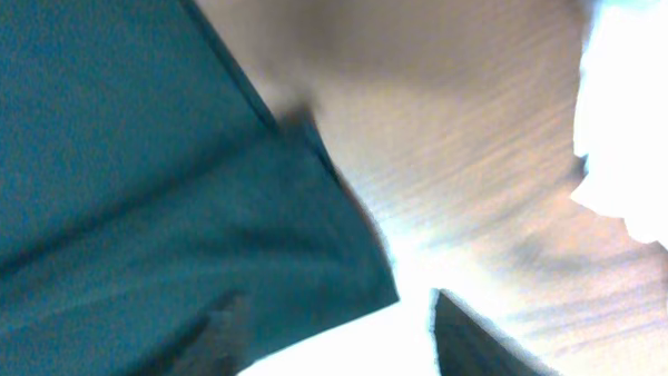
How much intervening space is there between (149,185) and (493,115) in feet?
0.618

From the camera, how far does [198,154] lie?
0.631 feet

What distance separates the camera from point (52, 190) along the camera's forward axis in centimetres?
19.6

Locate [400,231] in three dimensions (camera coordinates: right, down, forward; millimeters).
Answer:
(37, 25, 204)

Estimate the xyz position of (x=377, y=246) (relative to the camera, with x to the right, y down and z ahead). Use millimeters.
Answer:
(25, 33, 206)

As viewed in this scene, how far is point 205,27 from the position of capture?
178 mm

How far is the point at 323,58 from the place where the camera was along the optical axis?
182 millimetres

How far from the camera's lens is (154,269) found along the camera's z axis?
0.207 m

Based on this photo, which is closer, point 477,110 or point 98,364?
point 477,110

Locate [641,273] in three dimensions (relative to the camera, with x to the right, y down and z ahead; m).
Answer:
(0.183, 0.050, 0.211)

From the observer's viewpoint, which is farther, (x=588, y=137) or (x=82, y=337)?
(x=82, y=337)

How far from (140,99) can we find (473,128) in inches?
6.87

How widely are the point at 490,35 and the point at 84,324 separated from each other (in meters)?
0.280

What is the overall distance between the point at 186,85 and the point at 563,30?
19.4cm

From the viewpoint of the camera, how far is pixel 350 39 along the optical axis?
180 millimetres

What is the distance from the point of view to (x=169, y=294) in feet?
0.692

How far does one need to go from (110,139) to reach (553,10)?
237 mm

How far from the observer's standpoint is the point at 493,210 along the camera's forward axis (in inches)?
7.94

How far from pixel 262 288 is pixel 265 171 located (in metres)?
0.069

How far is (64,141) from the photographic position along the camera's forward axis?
190 millimetres
